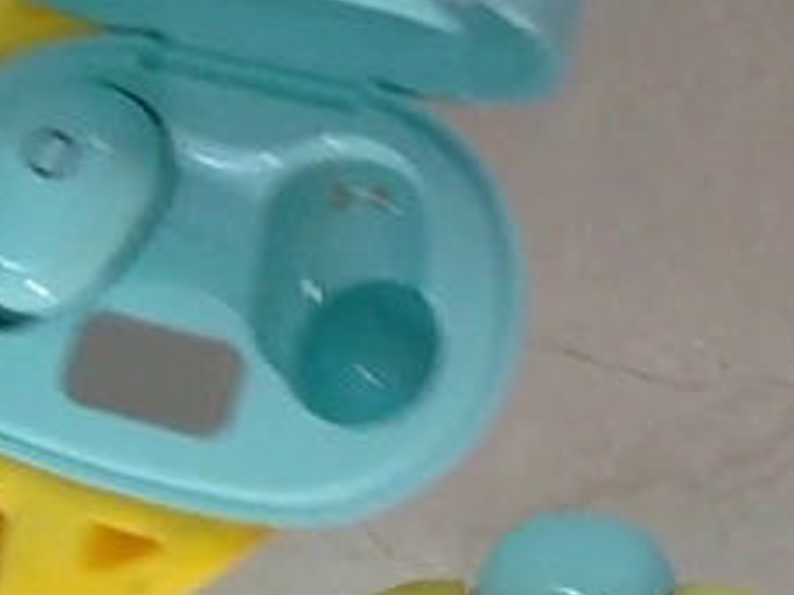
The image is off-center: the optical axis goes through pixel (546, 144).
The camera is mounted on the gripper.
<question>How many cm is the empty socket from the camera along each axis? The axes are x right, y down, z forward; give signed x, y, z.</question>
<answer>-1.7, 1.4, 12.5</answer>
